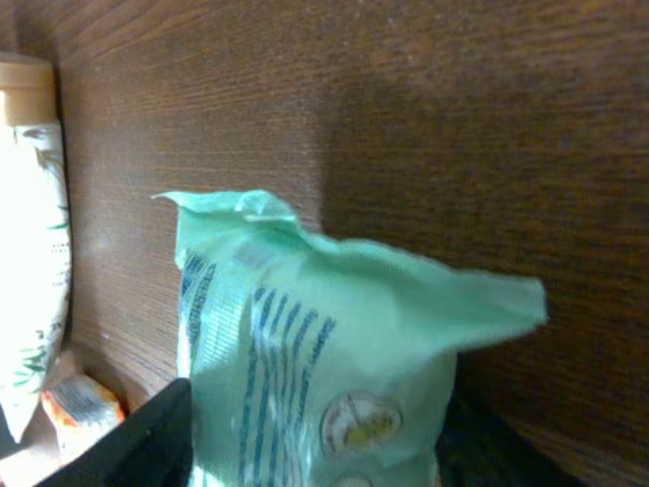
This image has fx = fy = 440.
How far off is pixel (185,96) from whoever took this picture? (in cm)
14.4
Estimate how far pixel (200,463) lies from pixel (39,467) in the physical scene. (in cm)
48.9
Work out which of pixel (261,291) and pixel (85,64) is closer to the camera.
pixel (261,291)
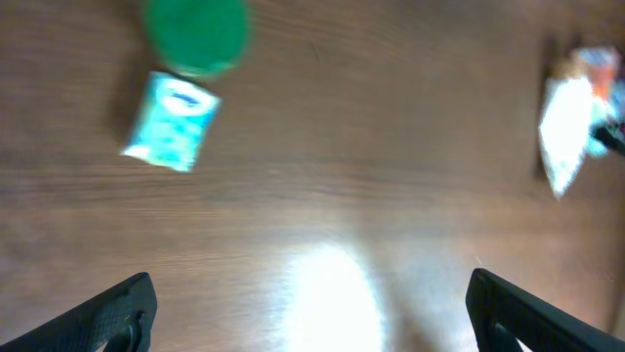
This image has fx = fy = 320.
How far off is pixel (465,320) from whoever took this picture? (in cm)
51.8
Estimate how far pixel (607,258) lies from pixel (55,242) in the physical scene. (in cm)
98.3
Work out which of pixel (312,337) and pixel (538,87) is closer to the camera.
pixel (312,337)
